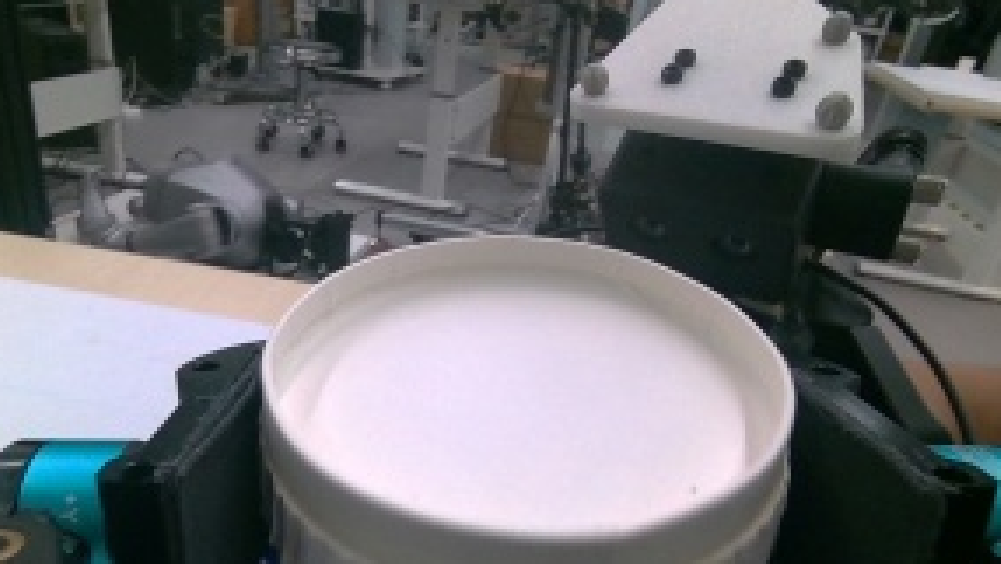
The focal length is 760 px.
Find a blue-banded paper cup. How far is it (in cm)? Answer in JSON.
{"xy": [526, 422], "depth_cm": 8.6}
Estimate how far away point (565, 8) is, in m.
1.480
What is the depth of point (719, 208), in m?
0.148
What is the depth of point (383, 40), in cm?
471.1
